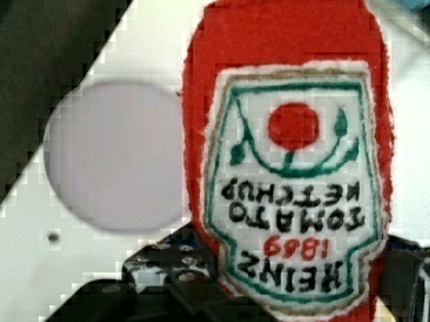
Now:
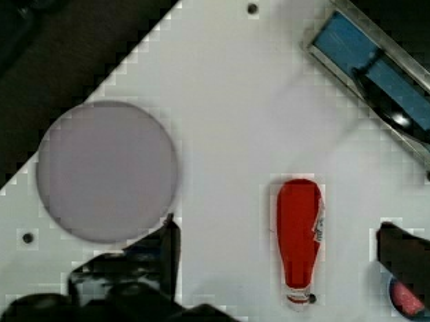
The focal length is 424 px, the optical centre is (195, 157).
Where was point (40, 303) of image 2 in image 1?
on the gripper
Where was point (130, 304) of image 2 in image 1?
on the gripper
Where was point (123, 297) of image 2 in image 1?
on the gripper
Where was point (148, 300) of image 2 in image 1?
on the gripper
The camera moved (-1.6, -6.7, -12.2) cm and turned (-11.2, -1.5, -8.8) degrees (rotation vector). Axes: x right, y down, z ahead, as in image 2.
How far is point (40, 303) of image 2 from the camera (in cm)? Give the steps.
Match in image 1: it moves with the camera, so can't triangulate
Depth ≈ 9.4 cm
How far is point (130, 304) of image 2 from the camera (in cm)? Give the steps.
Match in image 1: it moves with the camera, so can't triangulate
Depth ≈ 9.6 cm
